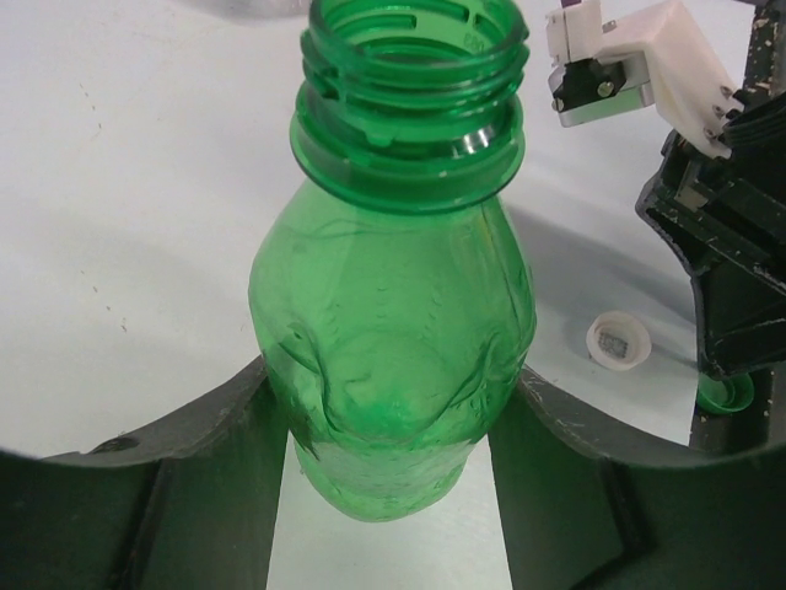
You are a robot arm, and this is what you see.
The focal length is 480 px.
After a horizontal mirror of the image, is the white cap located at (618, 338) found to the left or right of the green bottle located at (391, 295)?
Left.
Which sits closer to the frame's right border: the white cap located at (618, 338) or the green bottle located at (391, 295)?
The white cap.
